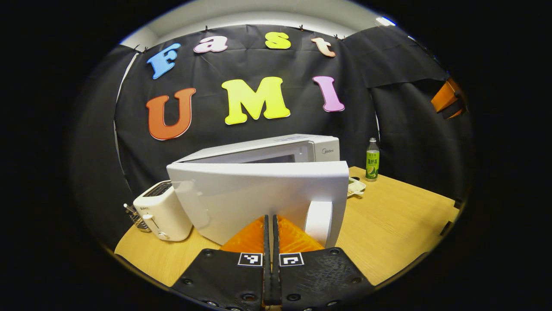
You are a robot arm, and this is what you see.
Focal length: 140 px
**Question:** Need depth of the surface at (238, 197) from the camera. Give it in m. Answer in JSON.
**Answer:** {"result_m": 0.156}

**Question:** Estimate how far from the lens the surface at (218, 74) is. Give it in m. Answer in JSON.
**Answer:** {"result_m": 0.575}

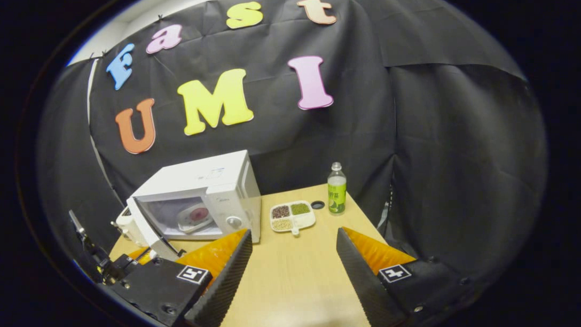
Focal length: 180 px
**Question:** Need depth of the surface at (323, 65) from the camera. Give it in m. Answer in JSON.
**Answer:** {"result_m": 0.696}

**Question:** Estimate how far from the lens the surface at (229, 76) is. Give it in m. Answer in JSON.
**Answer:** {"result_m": 0.666}

